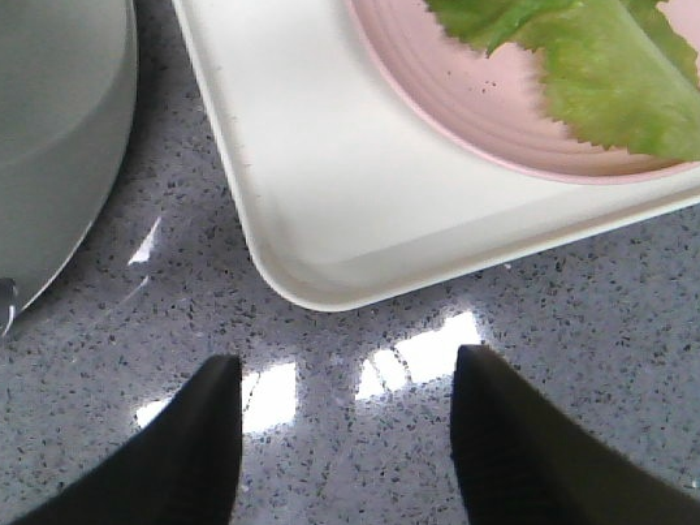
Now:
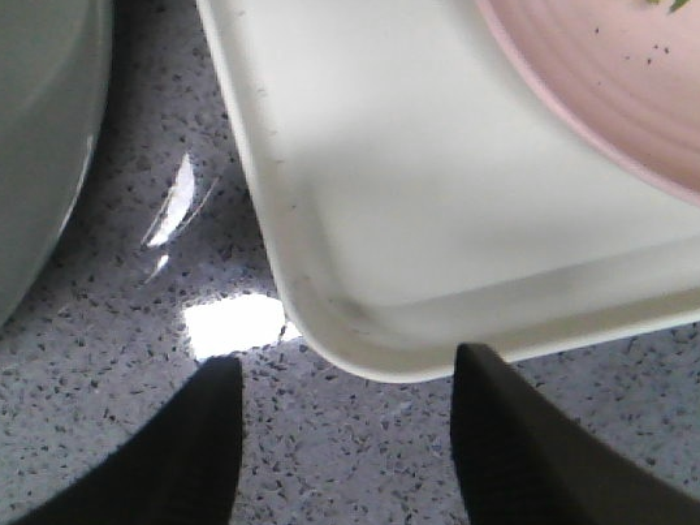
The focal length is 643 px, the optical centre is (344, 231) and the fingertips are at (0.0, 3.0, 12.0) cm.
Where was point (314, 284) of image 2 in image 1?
[274, 250]
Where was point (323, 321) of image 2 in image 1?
[281, 274]
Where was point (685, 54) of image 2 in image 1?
[505, 85]
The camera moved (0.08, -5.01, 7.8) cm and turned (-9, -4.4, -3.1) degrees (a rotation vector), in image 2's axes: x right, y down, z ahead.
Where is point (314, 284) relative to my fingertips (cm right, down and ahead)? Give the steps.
Same point in image 1: (274, 250)
Lens distortion: small
Without the rotation = (274, 250) rotated by (9, 4.4, 3.1) degrees = (325, 146)
Parallax in y = 146 - 284 = -138 px
Pixels from centre = 146 - 231 = -85 px
Depth = (focal length × move down - pixels from centre × move ahead) / parallax = (643 × (-5.01) - (-85) × 7.8) / (-138) = (-3221.43 - (-663)) / (-138) = -2558.43 / (-138) = 18.5 cm
Right of the camera = (x - centre x) × depth / focal length = (314 - 344) × 18.5 / 643 = -0.9 cm
Down from the camera = (y - centre y) × depth / focal length = (284 - 231) × 18.5 / 643 = 1.5 cm
Offset = (right, down, depth) - fingertips = (-0.9, 1.5, 18.5) - (0.0, 3.0, 12.0) = (-0.9, -1.5, 6.5) cm
Between the fingers? no
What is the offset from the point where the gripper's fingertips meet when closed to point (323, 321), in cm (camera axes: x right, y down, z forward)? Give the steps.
Same point in image 1: (281, 274)
Lens distortion: small
Without the rotation = (281, 274) rotated by (9, 4.4, 3.1) degrees = (331, 171)
Parallax in y = 171 - 321 = -150 px
Pixels from centre = 171 - 231 = -60 px
Depth = (focal length × move down - pixels from centre × move ahead) / parallax = (643 × (-5.01) - (-60) × 7.8) / (-150) = (-3221.43 - (-468)) / (-150) = -2753.43 / (-150) = 18.4 cm
Right of the camera = (x - centre x) × depth / focal length = (323 - 344) × 18.4 / 643 = -0.6 cm
Down from the camera = (y - centre y) × depth / focal length = (321 - 231) × 18.4 / 643 = 2.6 cm
Offset = (right, down, depth) - fingertips = (-0.6, 2.6, 18.4) - (0.0, 3.0, 12.0) = (-0.6, -0.4, 6.4) cm
Between the fingers? no
